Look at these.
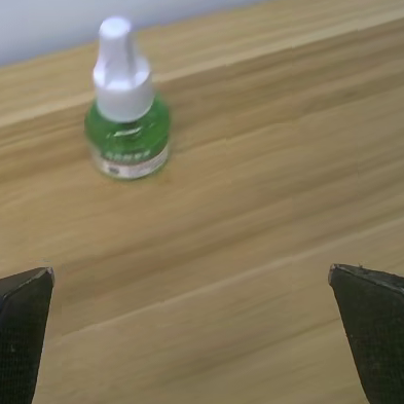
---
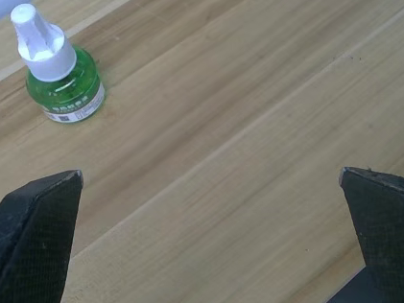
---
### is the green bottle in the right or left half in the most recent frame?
Left

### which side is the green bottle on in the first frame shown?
Left

